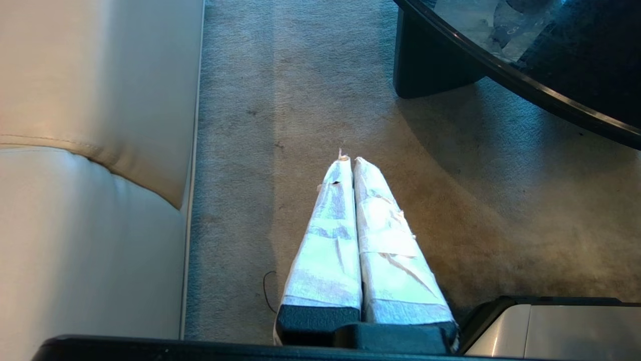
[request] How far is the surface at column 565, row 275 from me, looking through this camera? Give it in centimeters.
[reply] Roughly 64.3 centimeters from the viewpoint.
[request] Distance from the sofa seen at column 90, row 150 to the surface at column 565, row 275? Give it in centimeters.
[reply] My estimate is 81.8 centimeters.
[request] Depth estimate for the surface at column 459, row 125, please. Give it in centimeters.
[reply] That's 75.3 centimeters.
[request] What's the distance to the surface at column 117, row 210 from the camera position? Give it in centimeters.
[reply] Estimated at 34.0 centimeters.
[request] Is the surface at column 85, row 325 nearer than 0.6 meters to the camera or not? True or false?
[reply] True.
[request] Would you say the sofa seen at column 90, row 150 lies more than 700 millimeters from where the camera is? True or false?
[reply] False.
